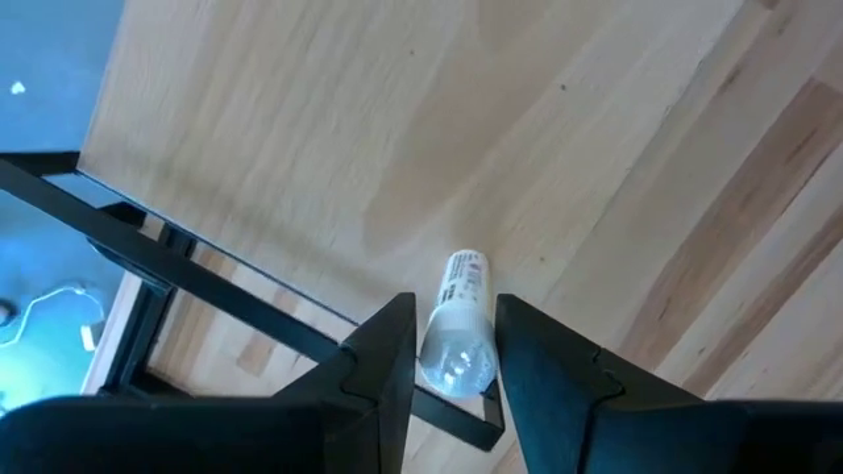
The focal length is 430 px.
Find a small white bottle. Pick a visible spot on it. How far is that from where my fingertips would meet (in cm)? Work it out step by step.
Where the fingertips would meet: at (463, 315), depth ≈ 11.0 cm
Small white bottle: at (457, 357), depth ≈ 9.2 cm
Forward = object depth - fingertip depth = 9.2 - 11.0 = -1.8 cm
Right of the fingertips ≈ -0.3 cm
Down from the fingertips ≈ 0.6 cm
Total distance = sqrt(forward^2 + right^2 + down^2) = sqrt((-1.8)^2 + (-0.3)^2 + 0.6^2) = 1.9 cm
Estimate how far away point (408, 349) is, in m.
0.08
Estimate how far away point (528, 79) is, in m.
0.15
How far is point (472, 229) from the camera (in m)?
0.17
